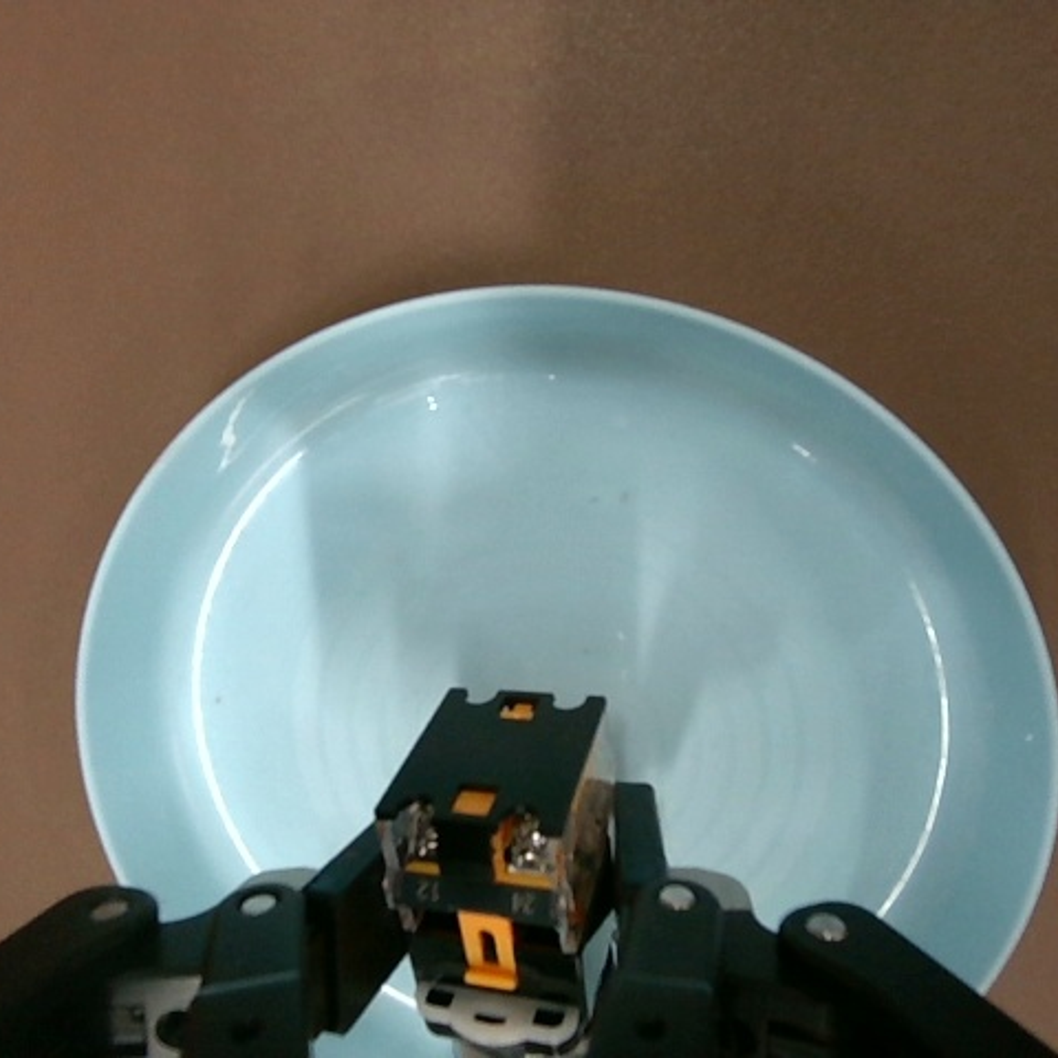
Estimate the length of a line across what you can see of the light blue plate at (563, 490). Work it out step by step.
Real span ~ 17.4 cm
Edges: (98, 576), (1049, 661)
Apparent span = sqrt((1049 - 98)**2 + (661 - 576)**2) = 955 px
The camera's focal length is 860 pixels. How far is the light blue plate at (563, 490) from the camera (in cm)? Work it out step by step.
Distance = focal length * real span / apparent span = 860 * 17.4 / 955 = 15.7 cm
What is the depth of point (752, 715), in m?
0.17
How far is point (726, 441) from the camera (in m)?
0.15
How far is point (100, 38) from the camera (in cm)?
15.2
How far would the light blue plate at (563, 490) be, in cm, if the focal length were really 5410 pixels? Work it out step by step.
Distance = focal length * real span / apparent span = 5410 * 17.4 / 955 = 98.6 cm
